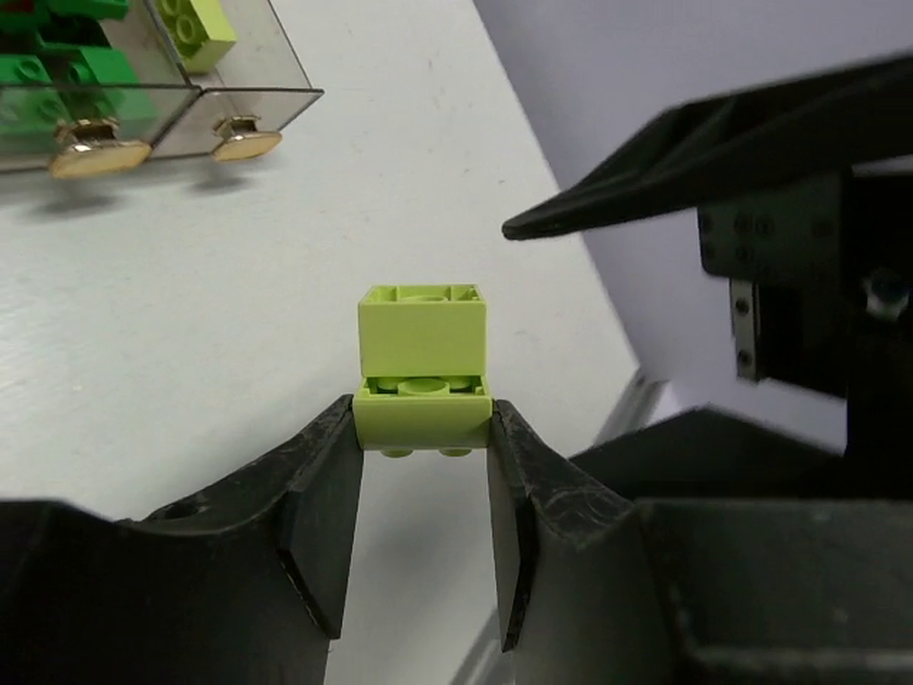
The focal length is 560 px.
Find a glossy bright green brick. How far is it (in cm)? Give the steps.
Pixel: (417, 328)
Edge pixels: (360, 332), (485, 330)
Span in the image = √((485 - 360)² + (332 - 330)²) = 125 px
Actual span ≈ 3.1 cm
Distance = focal length × actual span / span in the image = 560 × 3.1 / 125 = 13.9 cm
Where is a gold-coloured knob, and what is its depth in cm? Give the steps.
Pixel: (93, 150)
Edge pixels: (62, 149), (150, 149)
Span in the image = 150 - 62 = 88 px
Actual span ≈ 3.4 cm
Distance = focal length × actual span / span in the image = 560 × 3.4 / 88 = 21.6 cm
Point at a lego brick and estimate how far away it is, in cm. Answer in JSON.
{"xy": [197, 24], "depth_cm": 30.0}
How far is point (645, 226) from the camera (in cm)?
70.9
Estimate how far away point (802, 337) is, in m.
0.195
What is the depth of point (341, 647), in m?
0.296
